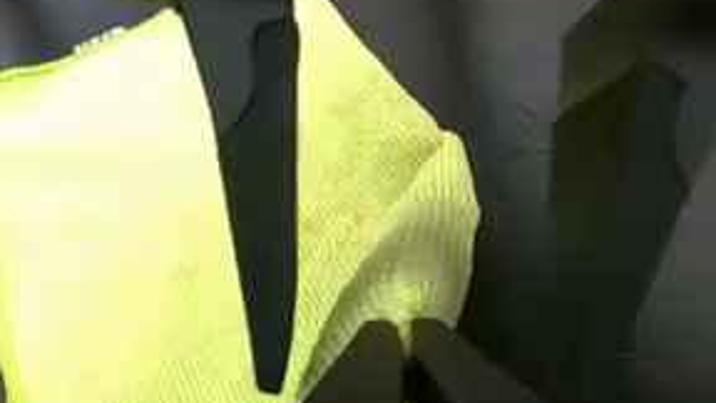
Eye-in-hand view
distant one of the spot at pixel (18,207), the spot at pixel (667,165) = spot at pixel (18,207)
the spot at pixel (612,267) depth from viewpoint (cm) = 12
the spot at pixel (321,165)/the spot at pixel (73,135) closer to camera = spot at pixel (321,165)
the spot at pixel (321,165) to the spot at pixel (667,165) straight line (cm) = 14
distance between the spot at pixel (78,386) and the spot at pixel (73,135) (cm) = 11
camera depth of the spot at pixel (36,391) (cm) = 23
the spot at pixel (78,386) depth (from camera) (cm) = 23
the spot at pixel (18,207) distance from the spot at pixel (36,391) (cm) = 8
